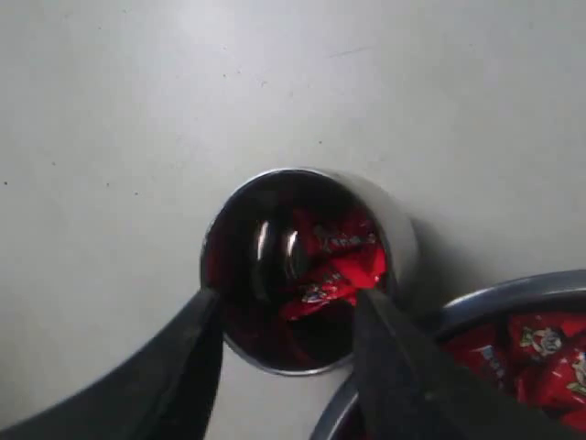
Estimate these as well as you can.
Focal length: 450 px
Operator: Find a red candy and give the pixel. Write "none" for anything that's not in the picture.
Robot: (338, 264)
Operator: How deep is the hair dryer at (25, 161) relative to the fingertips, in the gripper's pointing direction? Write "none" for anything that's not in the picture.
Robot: none
